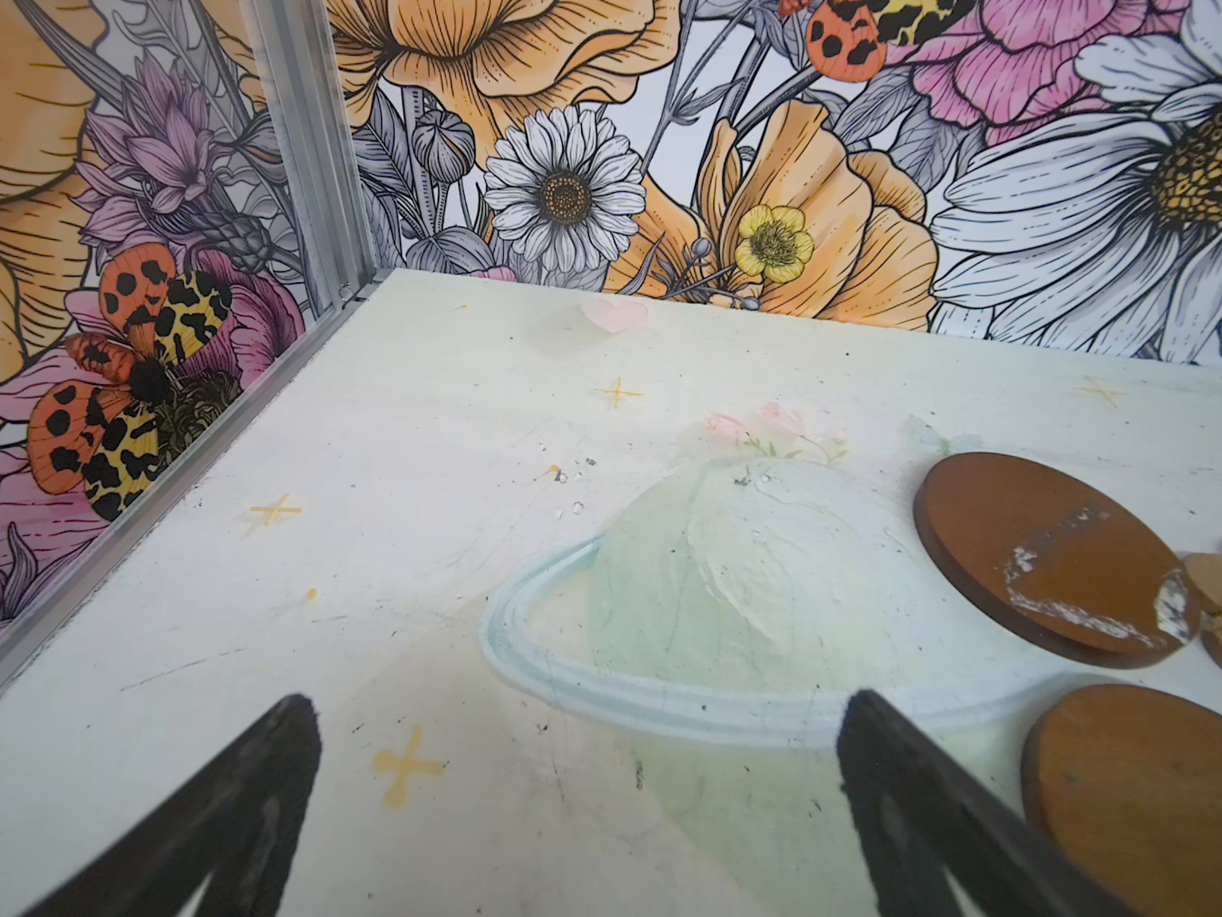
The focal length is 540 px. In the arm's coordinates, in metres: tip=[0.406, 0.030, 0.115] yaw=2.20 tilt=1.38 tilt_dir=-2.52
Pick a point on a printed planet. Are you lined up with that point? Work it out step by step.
Printed planet: at (731, 599)
Going straight down, the gripper lands at: (563, 904)
Offset right in the picture ≈ 0.070 m
Offset up in the picture ≈ 0.094 m
Picture right, in the arm's axes = (cos(yaw), sin(yaw)) = (cos(2.20), sin(2.20)) = (-0.589, 0.808)
Picture up, in the arm's axes = (-sin(yaw), cos(yaw)) = (-0.808, -0.589)
Move = offset right × picture right + offset up × picture up = 0.070 × (-0.589, 0.808) + 0.094 × (-0.808, -0.589) = (-0.117, 0.001) m
Goal = tip + move = (0.406, 0.030) + (-0.117, 0.001) = (0.289, 0.031) m
Length of the move = √((-0.117)² + 0.001²) = 0.117 m
Lined up (within 0.02 m)? 0.117 ≥ 0.02, so no
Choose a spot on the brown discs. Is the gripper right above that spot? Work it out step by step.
Brown discs: at (1054, 556)
Going straight down, the gripper lands at: (563, 904)
Offset right in the picture ≈ 0.220 m
Offset up in the picture ≈ 0.111 m
Picture right, in the arm's axes = (cos(yaw), sin(yaw)) = (cos(2.20), sin(2.20)) = (-0.589, 0.808)
Picture up, in the arm's axes = (-sin(yaw), cos(yaw)) = (-0.808, -0.589)
Move = offset right × picture right + offset up × picture up = 0.220 × (-0.589, 0.808) + 0.111 × (-0.808, -0.589) = (-0.219, 0.112) m
Goal = tip + move = (0.406, 0.030) + (-0.219, 0.112) = (0.187, 0.142) m
Length of the move = √((-0.219)² + 0.112²) = 0.246 m
Lined up (within 0.02 m)? 0.246 ≥ 0.02, so no
